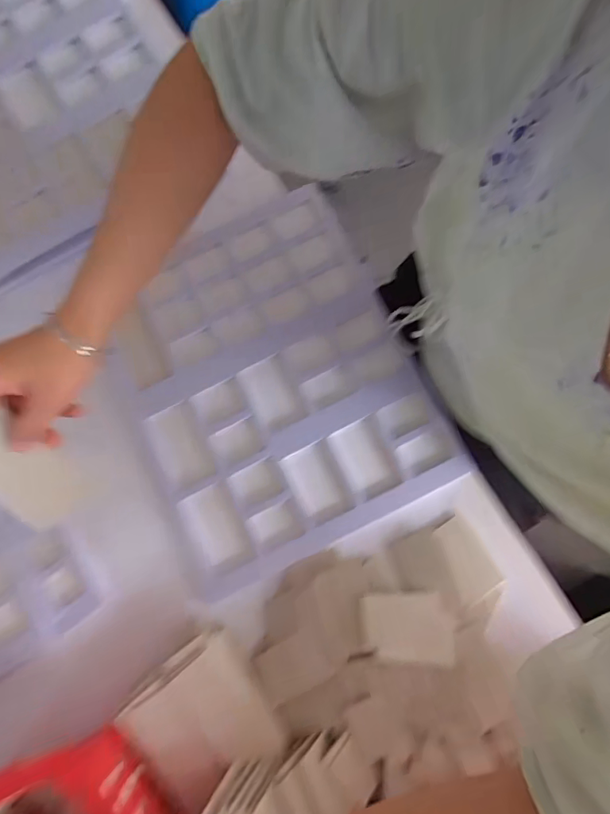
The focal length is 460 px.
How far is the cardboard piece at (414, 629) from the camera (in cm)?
50.2
